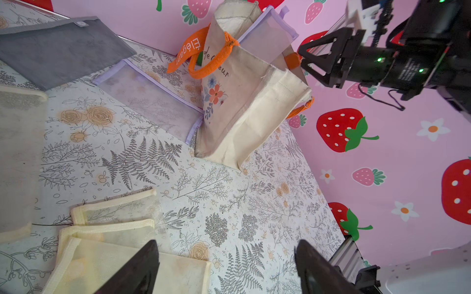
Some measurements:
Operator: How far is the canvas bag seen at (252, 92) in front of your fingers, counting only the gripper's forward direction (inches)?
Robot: Approx. 9.8 in
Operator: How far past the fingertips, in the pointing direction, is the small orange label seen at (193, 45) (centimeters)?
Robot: Approx. 38.8 cm
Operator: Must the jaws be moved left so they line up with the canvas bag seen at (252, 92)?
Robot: No
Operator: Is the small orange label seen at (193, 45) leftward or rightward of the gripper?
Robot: Left
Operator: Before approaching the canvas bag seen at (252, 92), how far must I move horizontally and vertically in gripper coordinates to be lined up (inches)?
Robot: 1.6 in to the right, 1.7 in up
